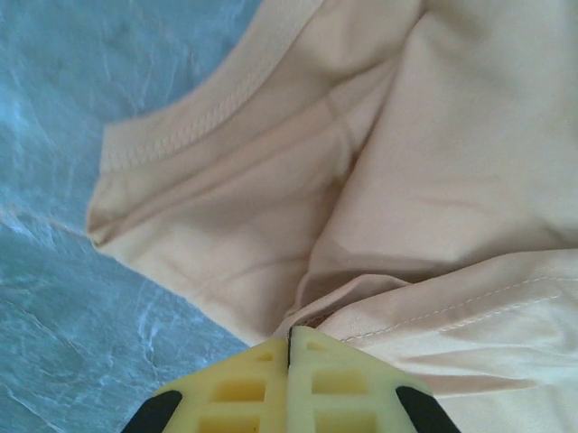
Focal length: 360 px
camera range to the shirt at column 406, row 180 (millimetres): 117
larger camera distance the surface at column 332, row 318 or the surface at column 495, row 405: surface at column 495, row 405
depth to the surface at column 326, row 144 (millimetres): 118
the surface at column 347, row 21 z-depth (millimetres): 111
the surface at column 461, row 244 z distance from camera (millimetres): 127
